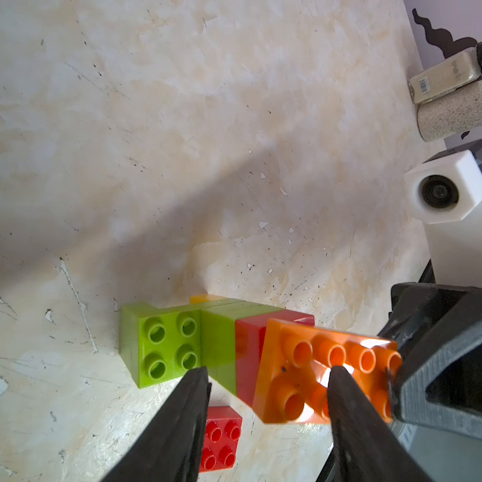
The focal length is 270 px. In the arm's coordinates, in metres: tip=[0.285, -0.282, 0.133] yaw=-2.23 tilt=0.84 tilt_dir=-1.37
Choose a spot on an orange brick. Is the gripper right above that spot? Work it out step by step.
Orange brick: pixel (301, 350)
Spot straight below the gripper: (262, 382)
Offset right in the image ≈ 0.012 m
Offset up in the image ≈ 0.009 m
Image right, in the arm's axes = (cos(yaw), sin(yaw)) = (cos(-2.23), sin(-2.23)) = (-0.612, -0.790)
Image up, in the arm's axes = (-sin(yaw), cos(yaw)) = (0.790, -0.612)
Move = offset right × image right + offset up × image up = 0.012 × (-0.612, -0.790) + 0.009 × (0.790, -0.612) = (0.000, -0.015) m
Target = tip + move = (0.285, -0.282) + (0.000, -0.015) = (0.285, -0.297) m
Length of the move = √(0.000² + (-0.015)²) = 0.015 m
Lined up (within 0.02 m)? 0.015 < 0.02, so yes
